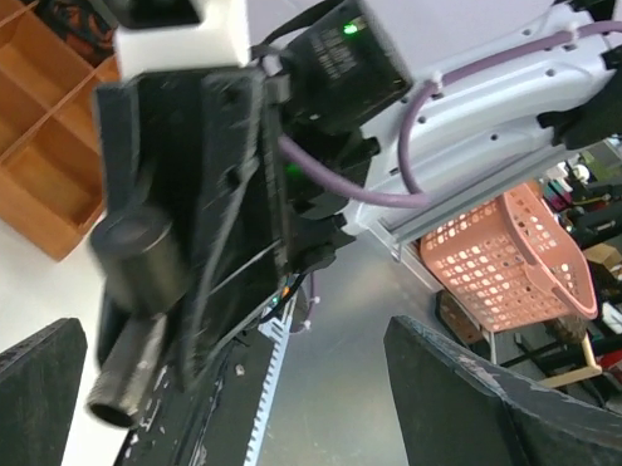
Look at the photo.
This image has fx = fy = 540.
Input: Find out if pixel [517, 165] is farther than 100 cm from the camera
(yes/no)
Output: no
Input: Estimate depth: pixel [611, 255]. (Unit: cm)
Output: Estimated at 421.0 cm.
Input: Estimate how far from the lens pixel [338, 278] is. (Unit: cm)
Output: Around 76.7 cm.
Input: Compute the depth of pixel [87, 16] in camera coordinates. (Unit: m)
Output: It's roughly 0.527 m from the lens.
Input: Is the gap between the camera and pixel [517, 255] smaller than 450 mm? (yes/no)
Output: no
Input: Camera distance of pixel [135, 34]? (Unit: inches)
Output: Looks like 9.0 in.
